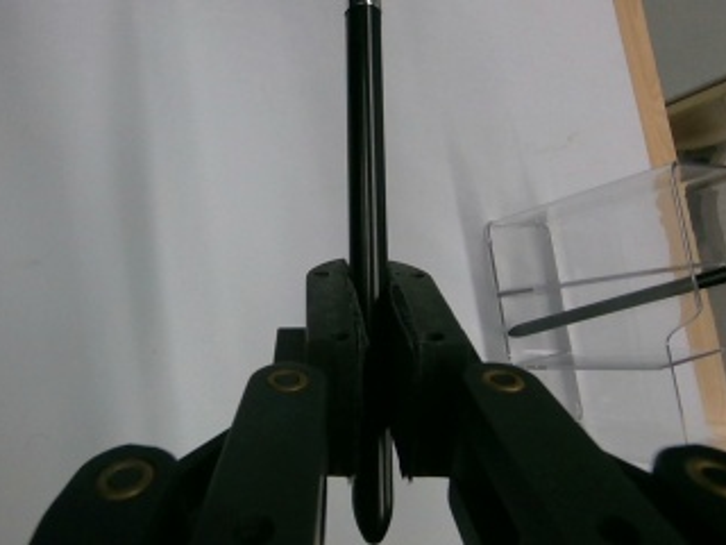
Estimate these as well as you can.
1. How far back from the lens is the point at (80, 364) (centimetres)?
About 16.7 centimetres.
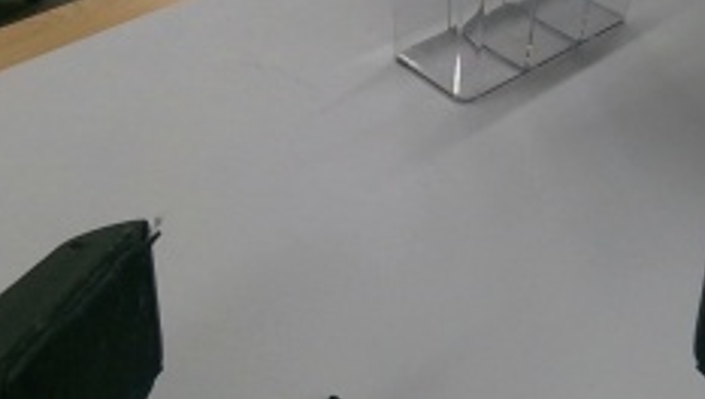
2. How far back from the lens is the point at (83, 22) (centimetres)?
About 44.9 centimetres.
